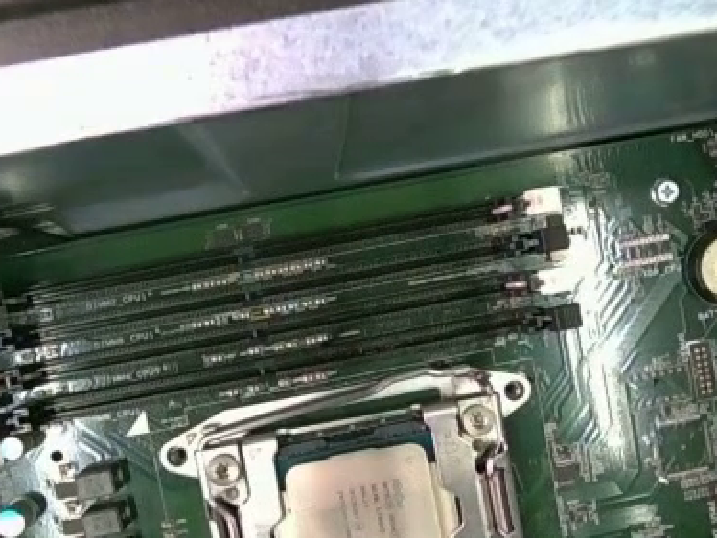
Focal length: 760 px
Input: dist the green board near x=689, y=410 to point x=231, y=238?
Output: 5.5in
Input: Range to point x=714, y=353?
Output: 8.5in
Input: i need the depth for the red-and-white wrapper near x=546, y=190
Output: no red-and-white wrapper in view
